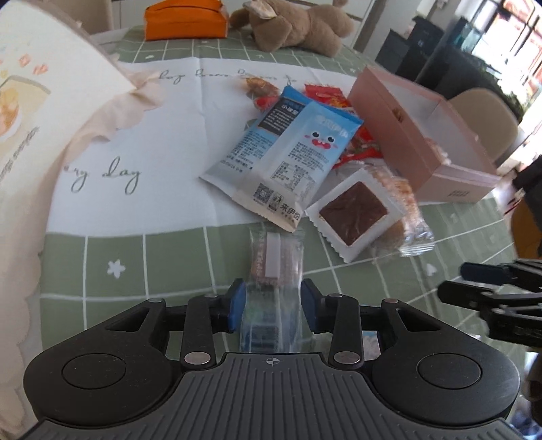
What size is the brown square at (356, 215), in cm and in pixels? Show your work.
Physical size ≈ 3.9 cm
Endpoints: (339, 195), (368, 229)
Apparent size = √((368 - 339)² + (229 - 195)²) = 45 px
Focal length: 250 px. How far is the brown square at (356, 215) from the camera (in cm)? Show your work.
Distance from the camera = focal length × physical size / apparent size = 250 × 3.9 / 45 = 21.7 cm
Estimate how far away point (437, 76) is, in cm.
173.5
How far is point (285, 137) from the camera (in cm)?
22.2
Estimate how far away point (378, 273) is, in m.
0.210
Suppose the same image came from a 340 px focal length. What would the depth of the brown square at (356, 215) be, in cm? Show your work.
Distance from the camera = focal length × physical size / apparent size = 340 × 3.9 / 45 = 29.5 cm
